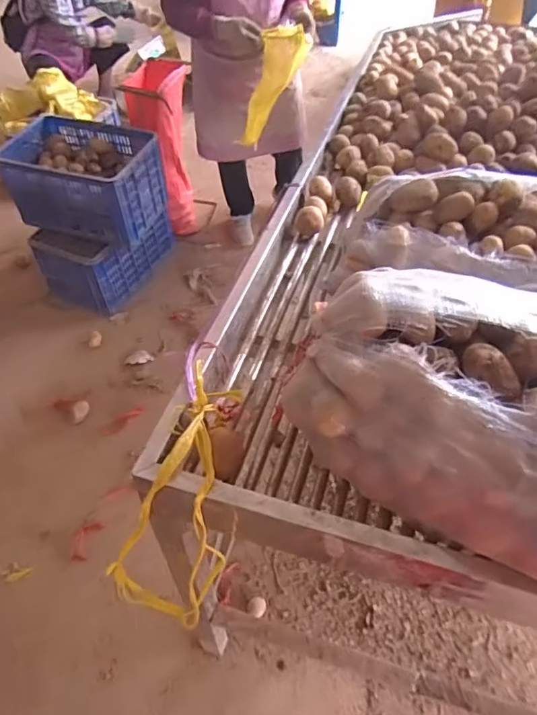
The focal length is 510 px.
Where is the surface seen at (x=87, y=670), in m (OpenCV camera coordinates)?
(-0.462, 0.800, 1.290)

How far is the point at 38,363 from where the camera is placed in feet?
6.18

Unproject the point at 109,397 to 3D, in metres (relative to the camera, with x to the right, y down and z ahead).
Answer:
(-0.558, 0.140, 1.775)

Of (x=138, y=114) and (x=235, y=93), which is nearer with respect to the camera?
(x=235, y=93)

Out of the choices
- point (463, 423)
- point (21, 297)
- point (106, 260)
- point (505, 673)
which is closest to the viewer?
point (463, 423)

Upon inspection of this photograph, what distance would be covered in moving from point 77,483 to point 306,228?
108.8cm

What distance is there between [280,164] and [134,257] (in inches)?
29.05

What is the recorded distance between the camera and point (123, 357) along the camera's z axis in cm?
190.6

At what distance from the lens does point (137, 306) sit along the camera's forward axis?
80.91 inches

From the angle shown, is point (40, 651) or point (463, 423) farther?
point (40, 651)

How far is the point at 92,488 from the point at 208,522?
1.00 meters

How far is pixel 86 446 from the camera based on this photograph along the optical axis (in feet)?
5.43

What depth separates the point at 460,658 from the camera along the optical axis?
4.314 feet

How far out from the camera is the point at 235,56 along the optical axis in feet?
5.38

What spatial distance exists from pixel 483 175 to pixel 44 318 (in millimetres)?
1753

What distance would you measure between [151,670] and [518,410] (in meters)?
1.17

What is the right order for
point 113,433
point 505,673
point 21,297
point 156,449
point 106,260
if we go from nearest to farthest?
point 156,449
point 505,673
point 113,433
point 106,260
point 21,297

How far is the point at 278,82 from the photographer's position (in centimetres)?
168.0

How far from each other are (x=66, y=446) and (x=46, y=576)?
1.315 ft

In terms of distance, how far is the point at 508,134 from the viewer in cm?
124.8

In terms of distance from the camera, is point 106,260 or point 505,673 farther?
point 106,260

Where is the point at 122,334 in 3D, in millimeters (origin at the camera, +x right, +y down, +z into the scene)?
(-566, -87, 1958)

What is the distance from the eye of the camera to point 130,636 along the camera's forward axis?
132.2 centimetres
